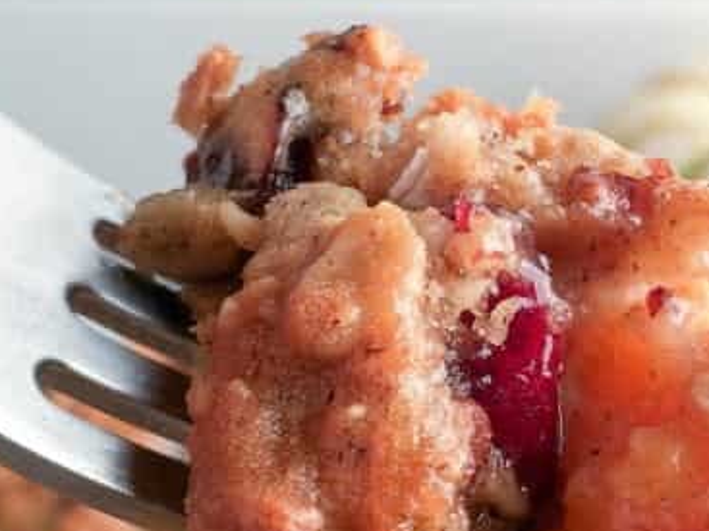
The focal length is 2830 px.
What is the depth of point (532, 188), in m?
0.168
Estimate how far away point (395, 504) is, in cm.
15.9
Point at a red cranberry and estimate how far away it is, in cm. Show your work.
Position in the image: (522, 379)
Edge pixels: (524, 269), (532, 495)
Apparent size = √((532 − 524)² + (495 − 269)²) = 226 px
Real size ≈ 1.3 cm
Depth = focal length × real size ÷ apparent size = 2830 × 1.3 ÷ 226 = 16.3 cm
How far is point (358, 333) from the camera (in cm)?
15.8
